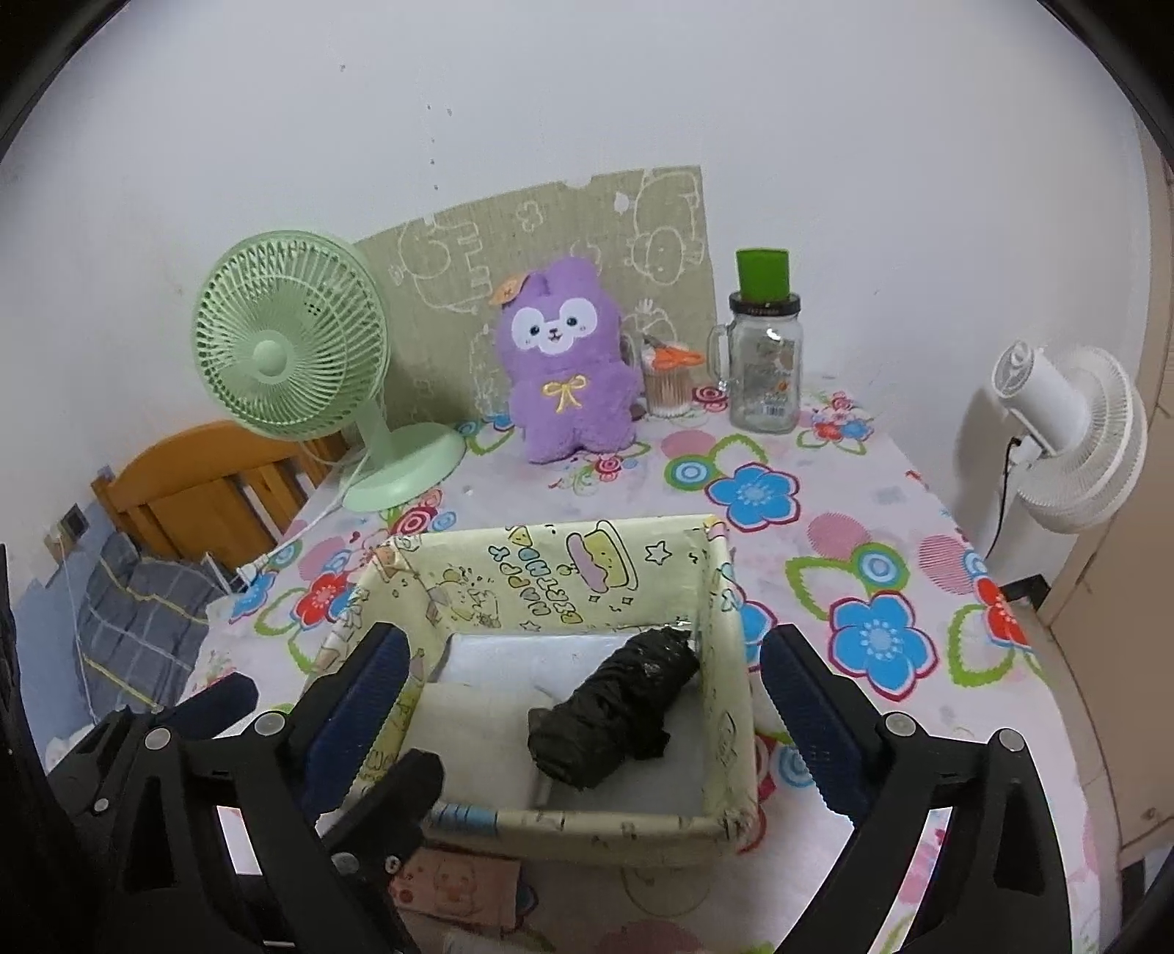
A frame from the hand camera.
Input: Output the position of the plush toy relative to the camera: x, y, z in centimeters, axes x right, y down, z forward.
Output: (-1.7, -13.3, 43.4)
